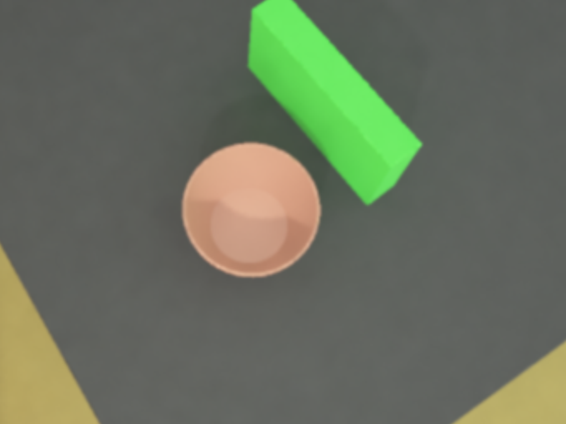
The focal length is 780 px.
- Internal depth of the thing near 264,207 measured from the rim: 5.0 centimeters
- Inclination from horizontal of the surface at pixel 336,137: 90 deg
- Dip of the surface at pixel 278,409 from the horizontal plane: 0 deg
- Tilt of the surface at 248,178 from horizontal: 61 deg
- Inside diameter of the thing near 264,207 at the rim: 10.0 centimeters
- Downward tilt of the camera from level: 74 deg
